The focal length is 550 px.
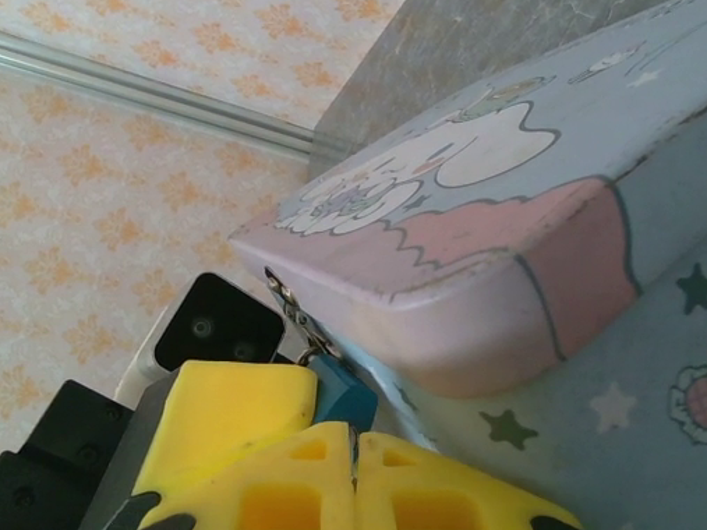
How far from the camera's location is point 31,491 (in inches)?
5.78

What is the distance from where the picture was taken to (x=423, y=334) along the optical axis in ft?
0.222

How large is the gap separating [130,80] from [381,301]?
0.756m

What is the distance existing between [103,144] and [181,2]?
0.762 feet

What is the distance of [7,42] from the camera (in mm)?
668

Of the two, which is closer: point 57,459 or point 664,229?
point 664,229

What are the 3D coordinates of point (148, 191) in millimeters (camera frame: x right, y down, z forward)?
(-272, -97, 725)

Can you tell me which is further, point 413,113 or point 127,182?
point 127,182

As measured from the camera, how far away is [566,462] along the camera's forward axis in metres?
0.075

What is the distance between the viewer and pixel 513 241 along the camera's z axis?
64 millimetres

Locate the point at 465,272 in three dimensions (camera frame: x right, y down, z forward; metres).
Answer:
(0.013, 0.001, 0.064)

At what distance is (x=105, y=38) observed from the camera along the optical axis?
0.657 meters

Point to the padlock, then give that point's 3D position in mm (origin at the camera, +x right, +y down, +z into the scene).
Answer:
(345, 399), at (-2, 28, 113)

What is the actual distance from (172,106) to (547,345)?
75.8cm

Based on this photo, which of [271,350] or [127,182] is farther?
[127,182]

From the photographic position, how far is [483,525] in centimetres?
6.5

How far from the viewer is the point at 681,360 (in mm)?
77

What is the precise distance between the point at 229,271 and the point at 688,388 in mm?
700
